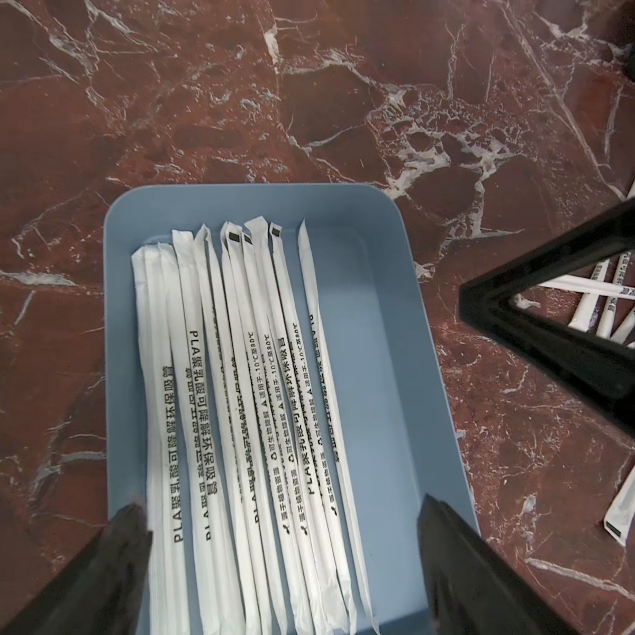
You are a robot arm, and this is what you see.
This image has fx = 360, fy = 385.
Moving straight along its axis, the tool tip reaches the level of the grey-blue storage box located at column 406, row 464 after 103 millimeters.
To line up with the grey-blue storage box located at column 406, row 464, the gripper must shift right.
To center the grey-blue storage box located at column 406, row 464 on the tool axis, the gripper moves 79 millimeters to the right and 96 millimeters down.
